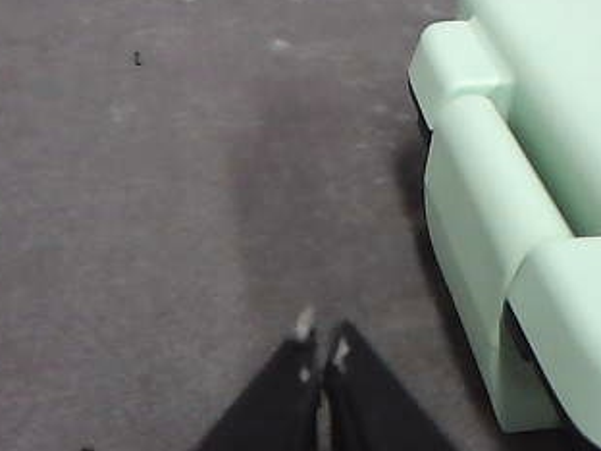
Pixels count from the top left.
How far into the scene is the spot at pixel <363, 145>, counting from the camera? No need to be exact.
Roughly 39 centimetres

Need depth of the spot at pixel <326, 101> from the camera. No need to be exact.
Roughly 42 centimetres

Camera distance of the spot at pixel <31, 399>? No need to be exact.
Roughly 27 centimetres

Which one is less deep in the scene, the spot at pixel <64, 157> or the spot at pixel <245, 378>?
The spot at pixel <245, 378>

